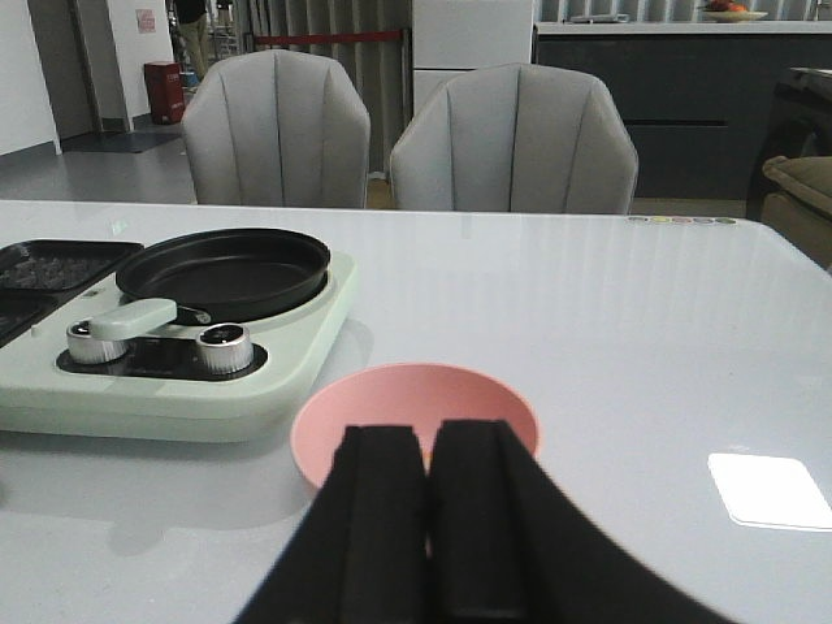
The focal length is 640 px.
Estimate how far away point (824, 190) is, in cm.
137.1
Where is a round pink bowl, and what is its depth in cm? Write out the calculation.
Position in the image: (417, 395)
Endpoints: (290, 436), (522, 398)
Size in pixels = √((522 - 290)² + (436 - 398)²) = 235 px
Physical size ≈ 13.0 cm
Depth = focal length × physical size / size in pixels = 640 × 13.0 / 235 = 35.4 cm
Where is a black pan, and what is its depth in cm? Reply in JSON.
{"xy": [224, 276], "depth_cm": 54.3}
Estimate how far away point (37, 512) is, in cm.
36.8
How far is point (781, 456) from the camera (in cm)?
40.5
